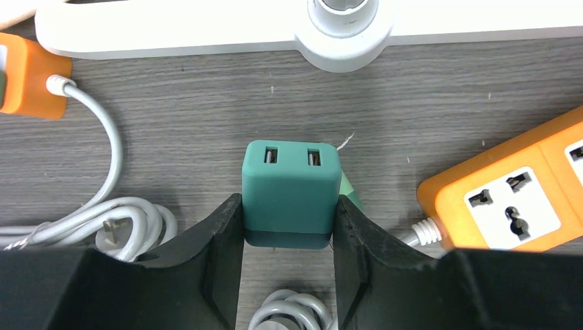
If the orange power strip were pushed a little toward the right edge of the frame, would it get farther from the centre?
yes
Is there more horizontal room between the orange power strip and the left edge of the photo than between it and the right edge?
yes
